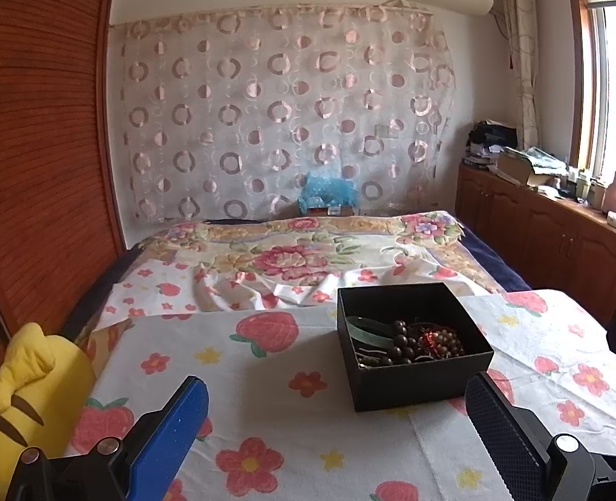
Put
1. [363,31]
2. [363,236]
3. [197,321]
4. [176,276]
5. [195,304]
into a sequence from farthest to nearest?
[363,31], [363,236], [176,276], [195,304], [197,321]

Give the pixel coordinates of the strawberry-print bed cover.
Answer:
[297, 454]

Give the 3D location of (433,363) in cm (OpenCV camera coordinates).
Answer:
(10.2, 9.1, 23.7)

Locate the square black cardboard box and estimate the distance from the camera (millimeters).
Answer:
(414, 343), 295 millimeters

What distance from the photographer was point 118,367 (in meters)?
0.311

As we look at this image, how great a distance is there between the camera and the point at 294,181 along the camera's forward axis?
84.33 inches

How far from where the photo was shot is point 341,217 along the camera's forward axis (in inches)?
59.65

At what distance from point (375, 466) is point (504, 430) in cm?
18.7

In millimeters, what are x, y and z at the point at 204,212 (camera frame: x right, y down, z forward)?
(-720, -275, 2144)

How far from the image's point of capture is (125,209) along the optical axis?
205.7 cm

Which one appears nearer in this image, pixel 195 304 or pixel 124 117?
pixel 195 304

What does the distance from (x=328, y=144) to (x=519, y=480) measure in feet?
7.105

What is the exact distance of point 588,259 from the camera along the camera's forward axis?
1037 millimetres

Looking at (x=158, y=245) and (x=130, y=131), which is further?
(x=130, y=131)

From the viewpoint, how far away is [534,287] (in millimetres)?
1413

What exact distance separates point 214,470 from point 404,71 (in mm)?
2268

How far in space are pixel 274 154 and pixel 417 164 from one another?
0.974m

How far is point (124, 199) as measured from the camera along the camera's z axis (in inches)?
79.87

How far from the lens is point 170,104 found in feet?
6.011
